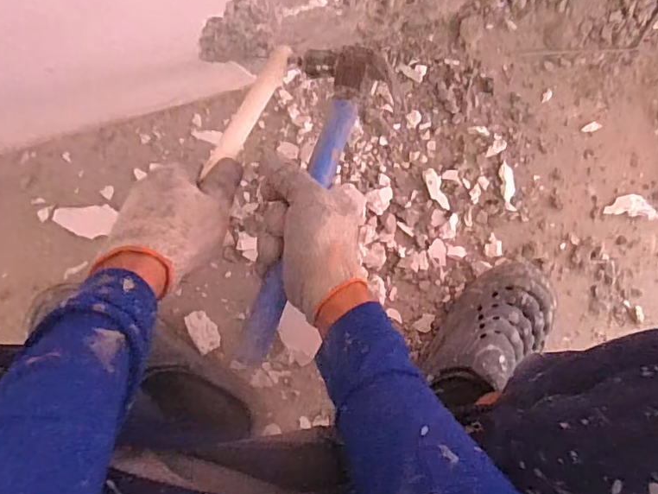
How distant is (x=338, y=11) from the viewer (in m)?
0.54

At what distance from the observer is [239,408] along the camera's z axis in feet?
1.93

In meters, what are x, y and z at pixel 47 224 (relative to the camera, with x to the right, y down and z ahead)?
(-0.334, -0.025, 0.653)

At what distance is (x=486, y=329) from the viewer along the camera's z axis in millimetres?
587

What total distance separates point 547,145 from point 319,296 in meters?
0.42

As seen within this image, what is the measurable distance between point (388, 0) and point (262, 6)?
0.17 metres

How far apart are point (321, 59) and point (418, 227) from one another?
247 mm

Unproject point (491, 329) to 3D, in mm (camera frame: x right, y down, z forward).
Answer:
(196, 99, 587)

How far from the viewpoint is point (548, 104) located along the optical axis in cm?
65.6

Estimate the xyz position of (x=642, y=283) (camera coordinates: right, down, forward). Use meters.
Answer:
(0.437, 0.051, 0.664)

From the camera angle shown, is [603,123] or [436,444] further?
[603,123]

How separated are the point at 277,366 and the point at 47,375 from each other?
0.36 metres

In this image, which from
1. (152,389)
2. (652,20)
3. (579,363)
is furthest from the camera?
(652,20)

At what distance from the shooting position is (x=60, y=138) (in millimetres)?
635

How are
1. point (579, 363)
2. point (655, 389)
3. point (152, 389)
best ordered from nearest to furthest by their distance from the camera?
point (655, 389) → point (579, 363) → point (152, 389)

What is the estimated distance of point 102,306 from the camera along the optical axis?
13.89 inches

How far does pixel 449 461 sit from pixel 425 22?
53.2cm

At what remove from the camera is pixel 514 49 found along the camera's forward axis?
659 mm

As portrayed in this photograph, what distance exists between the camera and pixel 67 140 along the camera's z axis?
639 mm

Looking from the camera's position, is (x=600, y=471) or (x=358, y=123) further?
(x=358, y=123)

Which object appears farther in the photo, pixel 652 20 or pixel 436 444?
pixel 652 20

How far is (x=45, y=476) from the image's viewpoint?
0.30m

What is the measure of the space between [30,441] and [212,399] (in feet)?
0.94
